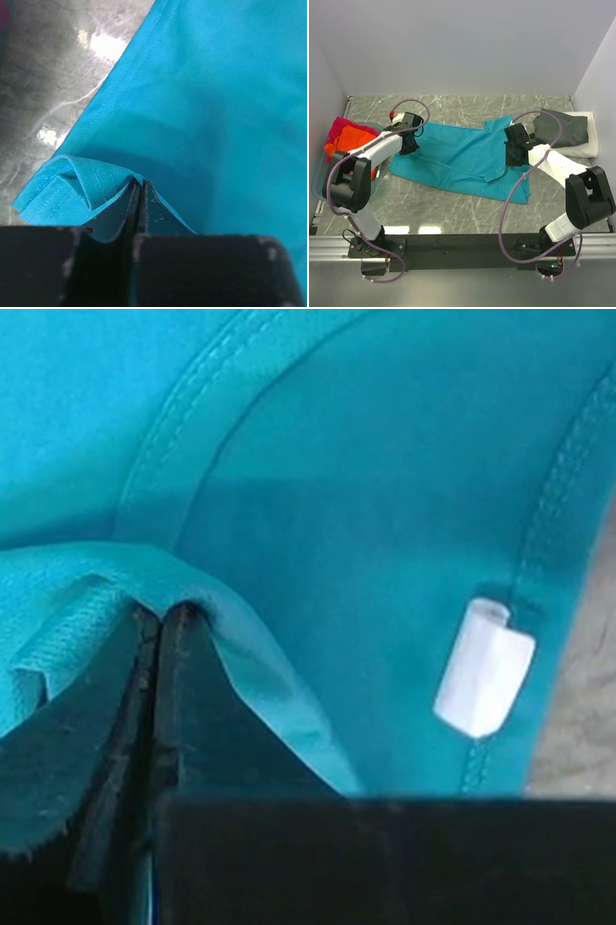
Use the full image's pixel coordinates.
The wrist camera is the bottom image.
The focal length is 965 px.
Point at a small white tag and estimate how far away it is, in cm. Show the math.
Pixel: (480, 666)
Edge pixels: (463, 733), (508, 611)
Apparent span = sqrt((508 - 463)^2 + (733 - 611)^2) = 130 px
Physical span: about 2.7 cm
Depth = focal length * physical span / apparent span = 965 * 2.7 / 130 = 20.0 cm
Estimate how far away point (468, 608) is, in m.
0.198
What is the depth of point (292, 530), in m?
0.195
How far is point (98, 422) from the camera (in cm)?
18.9
